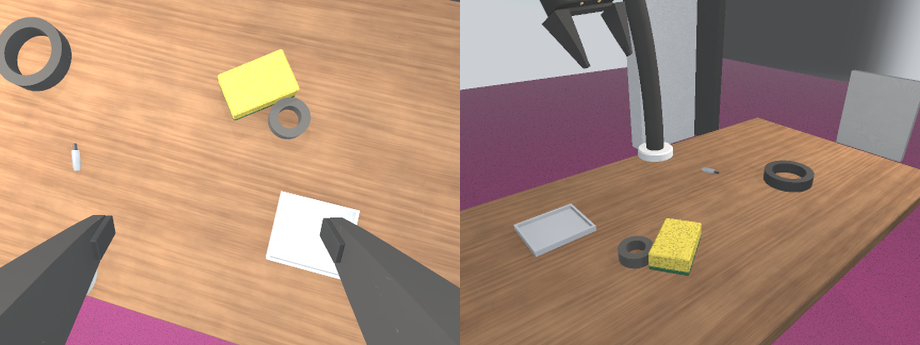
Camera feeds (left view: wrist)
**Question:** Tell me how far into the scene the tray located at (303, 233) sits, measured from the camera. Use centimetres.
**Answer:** Around 38.0 cm.

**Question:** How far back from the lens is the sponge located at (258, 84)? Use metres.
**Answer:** Around 0.360 m.

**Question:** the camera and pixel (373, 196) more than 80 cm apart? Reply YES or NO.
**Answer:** NO.

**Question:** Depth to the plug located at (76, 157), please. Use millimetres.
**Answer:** Around 384 mm.

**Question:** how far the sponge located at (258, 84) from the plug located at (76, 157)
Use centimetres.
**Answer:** Around 28.8 cm.

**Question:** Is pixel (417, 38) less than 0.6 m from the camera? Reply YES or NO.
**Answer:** YES.

